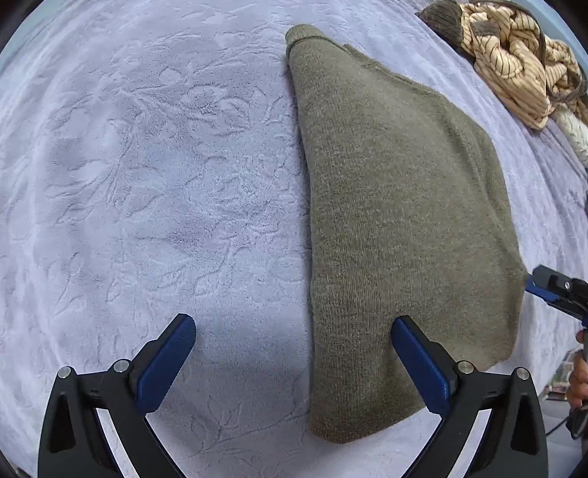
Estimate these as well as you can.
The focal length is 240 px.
Quick sanity check: the bed at pixel x=157, y=178 more than 6 centimeters out from the camera? Answer yes or no. Yes
Quick sanity check: the surface at x=124, y=147 more than 20 centimeters out from the camera? Answer yes or no. No
Quick sanity check: the surface at x=260, y=343 more than 6.2 centimeters out from the camera? Answer yes or no. Yes
Quick sanity check: the surface at x=277, y=399 more than 20 centimeters out from the camera? Answer yes or no. No
Quick sanity check: the surface at x=259, y=443 more than 20 centimeters out from the camera? Answer yes or no. No
Quick sanity check: the surface at x=209, y=224 more than 8 centimeters out from the camera? Answer yes or no. Yes
How far away from the viewer does the surface at x=254, y=232 sit, in centimetres? Roughly is fine. 14 centimeters
How far is the surface at x=425, y=358 from where the picture was taken, in centimetres? Roughly is fine. 7 centimeters
